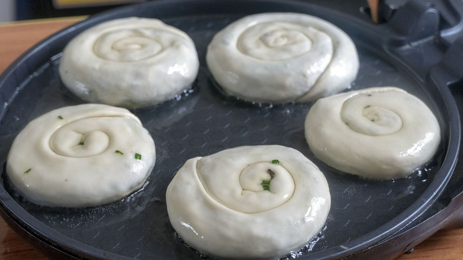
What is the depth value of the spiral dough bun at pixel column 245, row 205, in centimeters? Roughly 36.8 cm from the viewpoint.
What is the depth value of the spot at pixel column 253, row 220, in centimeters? Roughly 36.0 cm from the viewpoint.
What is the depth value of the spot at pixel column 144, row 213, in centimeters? Roughly 40.0 cm from the viewpoint.
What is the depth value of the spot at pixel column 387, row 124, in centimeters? Roughly 42.9 cm from the viewpoint.
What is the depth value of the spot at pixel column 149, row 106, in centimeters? Roughly 48.1 cm from the viewpoint.
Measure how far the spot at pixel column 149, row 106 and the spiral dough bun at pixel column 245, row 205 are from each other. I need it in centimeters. About 14.8 cm apart.
